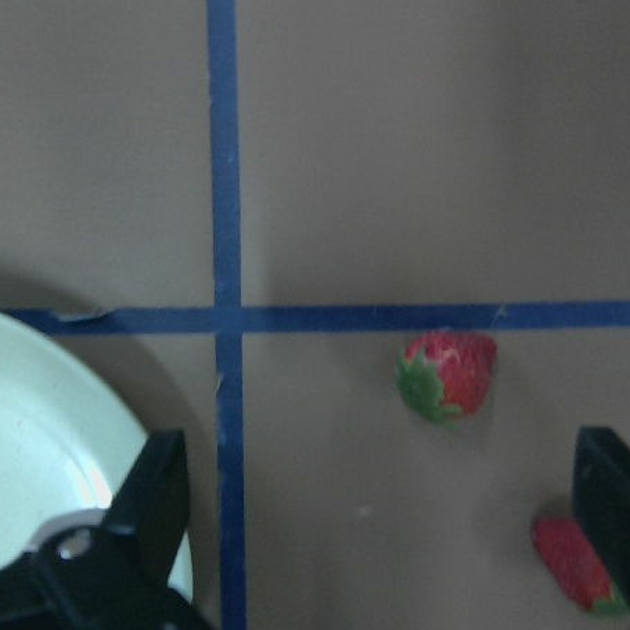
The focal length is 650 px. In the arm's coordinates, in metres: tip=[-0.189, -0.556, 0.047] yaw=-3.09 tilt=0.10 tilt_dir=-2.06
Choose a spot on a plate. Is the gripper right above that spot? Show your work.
Plate: at (6, 436)
Where the gripper would land: (358, 375)
Error right in the image ≈ -0.128 m
Error up in the image ≈ -0.018 m
Image right, in the arm's axes = (cos(yaw), sin(yaw)) = (cos(-3.09), sin(-3.09)) = (-0.999, -0.052)
Image up, in the arm's axes = (-sin(yaw), cos(yaw)) = (0.052, -0.999)
Move = error right × image right + error up × image up = -0.128 × (-0.999, -0.052) + (-0.018) × (0.052, -0.999) = (0.127, 0.025) m
Goal = tip + move = (-0.189, -0.556) + (0.127, 0.025) = (-0.062, -0.531) m
Length of the move = √(0.127² + 0.025²) = 0.129 m
Lined up (within 0.02 m)? 0.129 ≥ 0.02, so no
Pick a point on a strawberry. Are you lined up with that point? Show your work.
Strawberry: at (446, 367)
Where the gripper would land: (358, 375)
Error right in the image ≈ 0.027 m
Error up in the image ≈ 0.010 m
Image right, in the arm's axes = (cos(yaw), sin(yaw)) = (cos(-3.09), sin(-3.09)) = (-0.999, -0.052)
Image up, in the arm's axes = (-sin(yaw), cos(yaw)) = (0.052, -0.999)
Move = error right × image right + error up × image up = 0.027 × (-0.999, -0.052) + 0.010 × (0.052, -0.999) = (-0.026, -0.011) m
Goal = tip + move = (-0.189, -0.556) + (-0.026, -0.011) = (-0.215, -0.567) m
Length of the move = √((-0.026)² + (-0.011)²) = 0.028 m
Lined up (within 0.02 m)? 0.028 ≥ 0.02, so no
